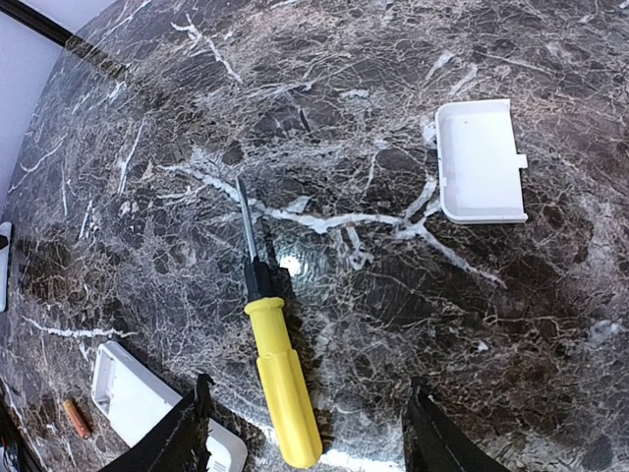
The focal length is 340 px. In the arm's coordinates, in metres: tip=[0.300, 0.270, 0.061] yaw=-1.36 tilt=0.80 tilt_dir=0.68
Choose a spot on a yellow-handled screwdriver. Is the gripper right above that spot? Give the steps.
Yellow-handled screwdriver: at (278, 361)
Where the gripper would land: (356, 379)
Error right in the image ≈ -0.031 m
Error up in the image ≈ 0.010 m
Image right, in the arm's axes = (cos(yaw), sin(yaw)) = (cos(-1.36), sin(-1.36)) = (0.209, -0.978)
Image up, in the arm's axes = (-sin(yaw), cos(yaw)) = (0.978, 0.209)
Move = error right × image right + error up × image up = -0.031 × (0.209, -0.978) + 0.010 × (0.978, 0.209) = (0.003, 0.032) m
Goal = tip + move = (0.300, 0.270) + (0.003, 0.032) = (0.303, 0.302) m
Length of the move = √(0.003² + 0.032²) = 0.032 m
Lined up (within 0.02 m)? 0.032 ≥ 0.02, so no
